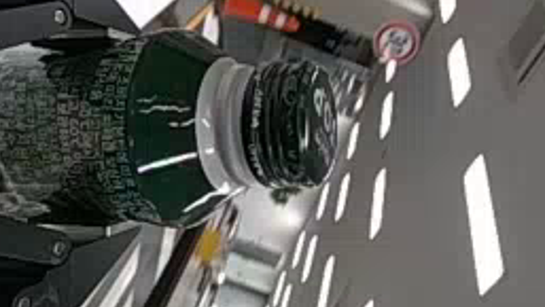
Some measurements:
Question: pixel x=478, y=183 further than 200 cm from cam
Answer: Yes.

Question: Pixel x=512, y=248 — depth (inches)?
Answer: 113.7 in.

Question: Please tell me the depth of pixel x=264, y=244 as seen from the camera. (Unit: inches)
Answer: 422.6 in.

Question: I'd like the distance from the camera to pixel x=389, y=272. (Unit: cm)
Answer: 520.8 cm.

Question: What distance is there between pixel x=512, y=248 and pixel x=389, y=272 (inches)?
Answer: 96.2 in.

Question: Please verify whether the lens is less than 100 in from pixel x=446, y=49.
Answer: No.

